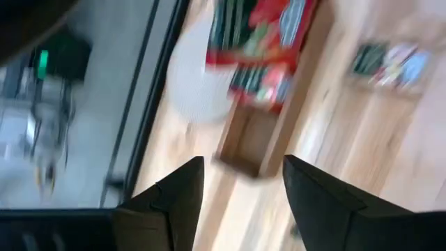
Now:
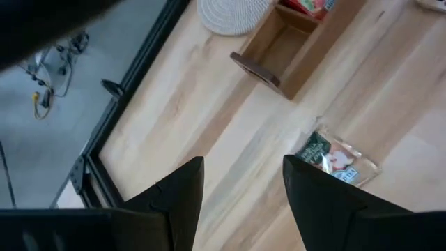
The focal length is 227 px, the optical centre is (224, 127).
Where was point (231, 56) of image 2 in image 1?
[211, 158]
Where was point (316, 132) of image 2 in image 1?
hidden
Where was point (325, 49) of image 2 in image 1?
[290, 130]
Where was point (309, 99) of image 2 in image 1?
hidden
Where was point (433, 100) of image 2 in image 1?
[390, 163]
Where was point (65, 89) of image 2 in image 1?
[65, 162]
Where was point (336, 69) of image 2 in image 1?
[305, 144]
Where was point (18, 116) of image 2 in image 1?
[25, 200]
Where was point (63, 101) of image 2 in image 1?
[65, 174]
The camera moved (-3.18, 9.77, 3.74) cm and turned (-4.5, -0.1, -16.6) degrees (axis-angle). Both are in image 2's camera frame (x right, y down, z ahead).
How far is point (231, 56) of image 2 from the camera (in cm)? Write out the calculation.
In image 1: (211, 158)
Lens distortion: small
With the camera's turn undone = (211, 158) rotated by (4.5, 0.1, 16.6) degrees = (206, 135)
Parallax in y = 135 − 56 = 79 px
Pixels from centre = 135 − 127 = 8 px
Depth = (focal length × move down − pixels from centre × move ahead) ÷ parallax = (227 × 9.77 − 8 × 3.74) ÷ 79 = (2217.79 − 29.92) ÷ 79 = 2187.87 ÷ 79 = 27.7 cm
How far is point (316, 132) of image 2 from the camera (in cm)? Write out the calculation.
In image 1: hidden, so can't triangulate
Estimated depth ≈ 26.5 cm
